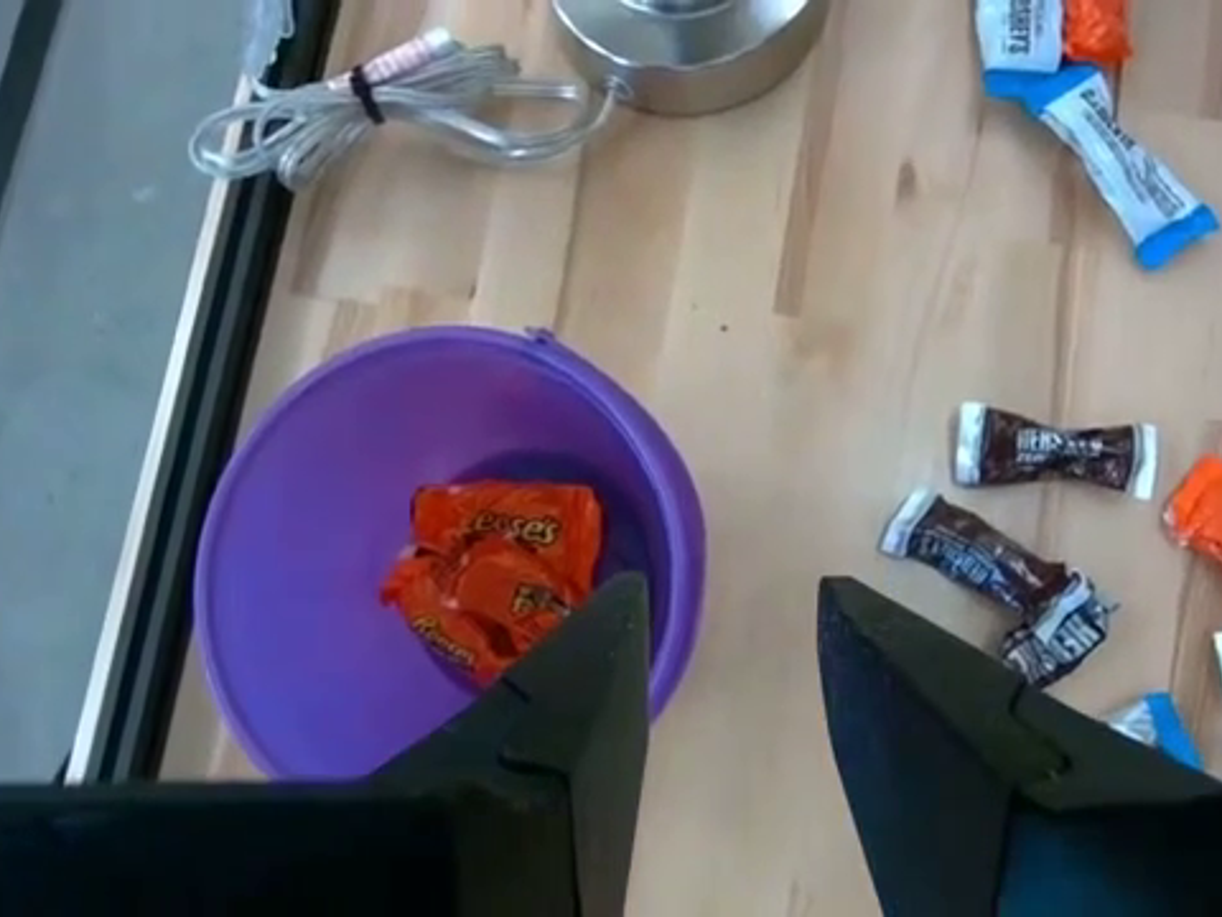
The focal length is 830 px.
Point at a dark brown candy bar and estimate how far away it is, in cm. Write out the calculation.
Position in the image: (1014, 449)
Opposite edges: (955, 443), (1158, 458)
Apparent span = √((1158 − 955)² + (458 − 443)²) = 204 px
Real span ≈ 7.5 cm
Depth = focal length × real span ÷ apparent span = 830 × 7.5 ÷ 204 = 30.5 cm
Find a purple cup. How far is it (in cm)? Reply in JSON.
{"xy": [459, 403], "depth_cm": 29.3}
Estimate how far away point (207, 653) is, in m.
0.24
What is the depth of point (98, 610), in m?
1.25
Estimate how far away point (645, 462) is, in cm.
23.2
